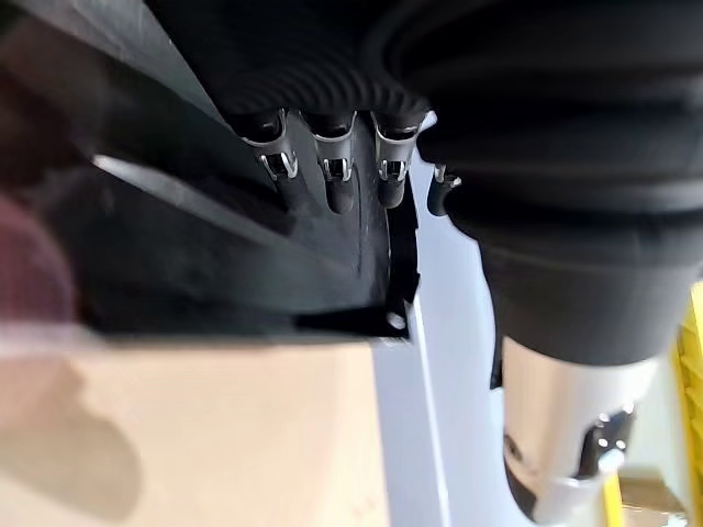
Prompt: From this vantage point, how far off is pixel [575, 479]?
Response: about 7.7 centimeters

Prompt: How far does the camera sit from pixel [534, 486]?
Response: about 8.2 centimeters

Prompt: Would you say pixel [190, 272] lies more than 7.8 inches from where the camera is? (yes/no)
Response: no

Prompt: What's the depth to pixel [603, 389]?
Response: about 6.5 centimeters

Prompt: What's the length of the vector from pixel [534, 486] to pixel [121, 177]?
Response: about 14.2 centimeters

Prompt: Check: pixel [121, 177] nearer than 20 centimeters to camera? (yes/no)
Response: yes

